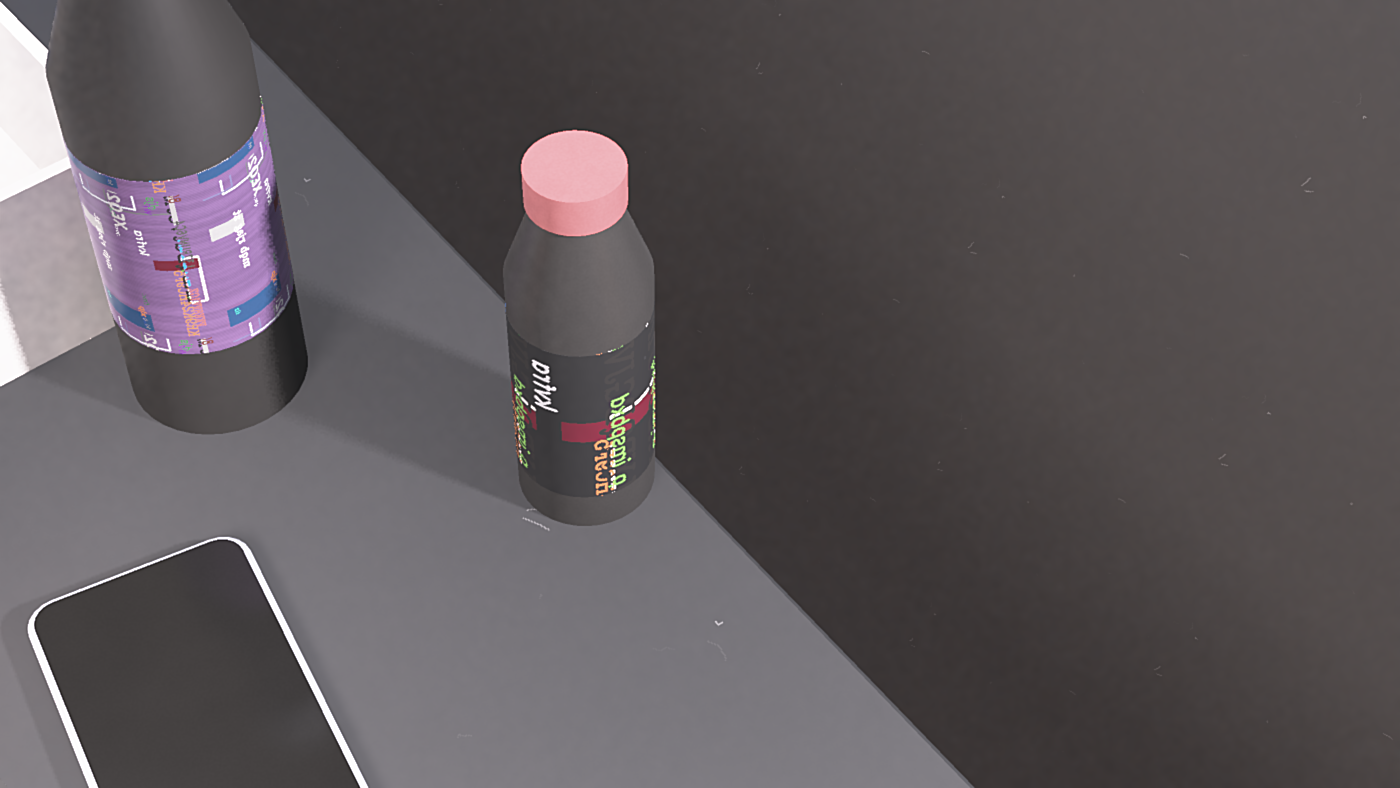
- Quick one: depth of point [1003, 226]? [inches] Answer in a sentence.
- I'd estimate 38.8 inches.
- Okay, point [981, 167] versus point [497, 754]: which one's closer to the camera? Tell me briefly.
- Point [497, 754], by the look of it.
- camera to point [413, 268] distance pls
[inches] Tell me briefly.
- About 30.4 inches from the camera.
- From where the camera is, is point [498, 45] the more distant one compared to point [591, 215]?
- yes
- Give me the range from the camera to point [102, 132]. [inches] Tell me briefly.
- Roughly 24.5 inches.
